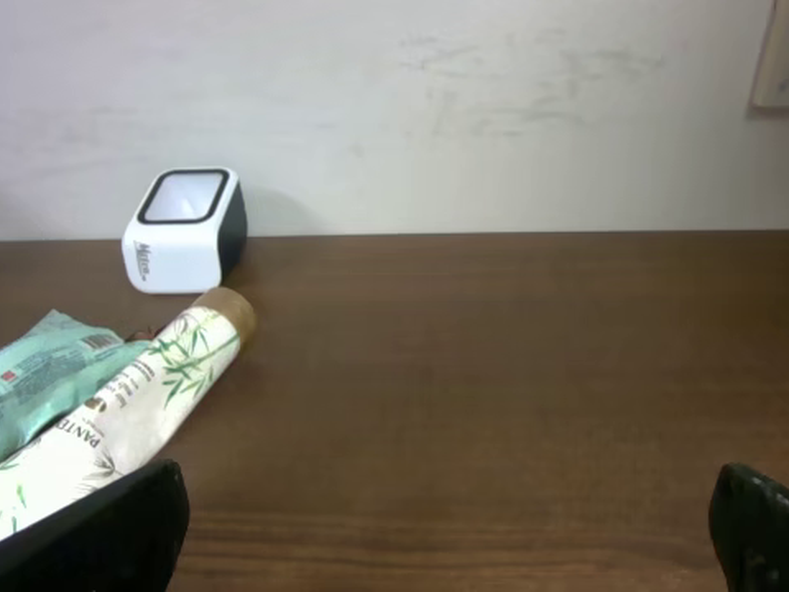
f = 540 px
The estimated width of the white barcode scanner is 0.122 m.
